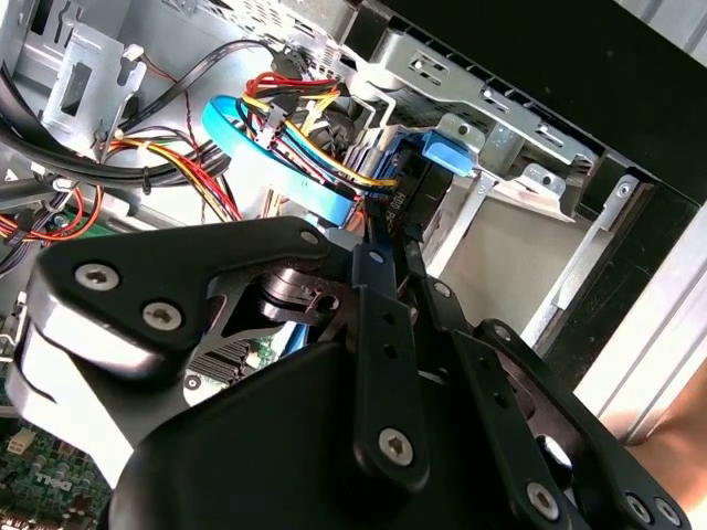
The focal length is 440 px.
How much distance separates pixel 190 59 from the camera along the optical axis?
276 millimetres

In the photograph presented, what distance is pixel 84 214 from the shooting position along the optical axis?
0.288m

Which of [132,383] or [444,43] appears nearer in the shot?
[132,383]

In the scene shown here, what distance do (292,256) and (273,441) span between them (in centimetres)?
4.7

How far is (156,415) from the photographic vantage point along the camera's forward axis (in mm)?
67

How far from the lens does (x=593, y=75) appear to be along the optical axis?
134 mm

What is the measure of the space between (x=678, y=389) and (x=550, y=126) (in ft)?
1.248

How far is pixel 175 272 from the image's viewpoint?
79 mm

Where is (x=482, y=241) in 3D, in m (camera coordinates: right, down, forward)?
(0.083, -0.014, 0.278)

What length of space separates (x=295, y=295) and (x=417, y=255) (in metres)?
0.050

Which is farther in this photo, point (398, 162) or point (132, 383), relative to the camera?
point (398, 162)

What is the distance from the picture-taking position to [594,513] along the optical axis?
0.268 ft

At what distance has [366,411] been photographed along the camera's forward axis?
0.219ft

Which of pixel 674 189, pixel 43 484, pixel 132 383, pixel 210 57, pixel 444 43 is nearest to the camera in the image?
pixel 132 383

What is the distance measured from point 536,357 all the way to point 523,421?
38mm

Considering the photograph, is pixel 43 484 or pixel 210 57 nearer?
pixel 210 57

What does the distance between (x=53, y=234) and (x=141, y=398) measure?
246 millimetres

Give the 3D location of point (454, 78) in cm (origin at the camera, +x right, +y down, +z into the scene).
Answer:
(3.2, -5.7, 13.5)

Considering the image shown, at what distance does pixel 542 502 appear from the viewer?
6.6 centimetres

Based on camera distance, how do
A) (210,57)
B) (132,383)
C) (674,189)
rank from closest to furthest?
(132,383)
(674,189)
(210,57)

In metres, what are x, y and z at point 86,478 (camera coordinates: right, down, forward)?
(-0.205, 0.167, 0.334)

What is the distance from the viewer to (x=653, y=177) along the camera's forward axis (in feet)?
0.477

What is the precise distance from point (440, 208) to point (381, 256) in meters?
0.052
